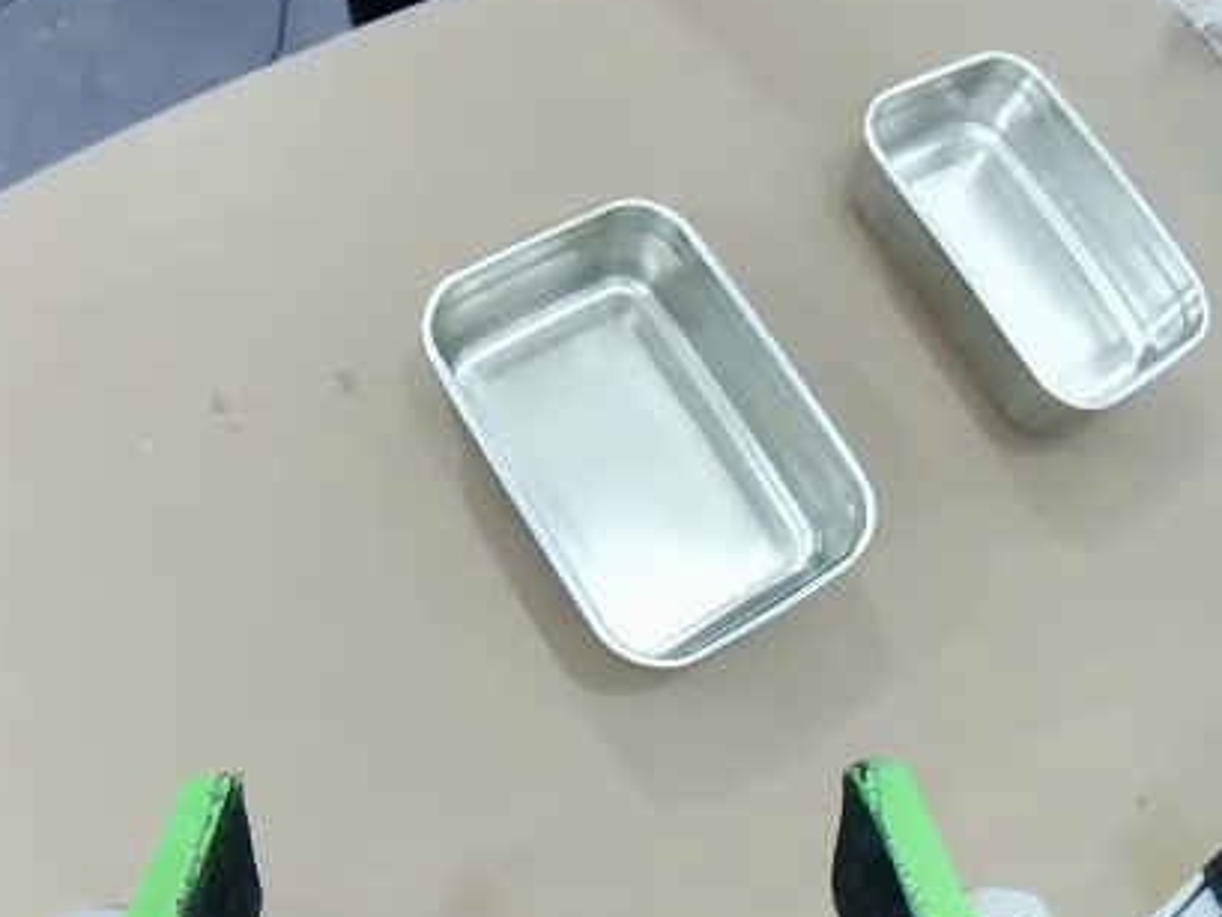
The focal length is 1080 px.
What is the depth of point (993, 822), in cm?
43.0
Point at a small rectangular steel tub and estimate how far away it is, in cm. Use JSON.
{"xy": [685, 488], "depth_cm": 47.0}
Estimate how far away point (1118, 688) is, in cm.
45.0
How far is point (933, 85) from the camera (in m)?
0.490
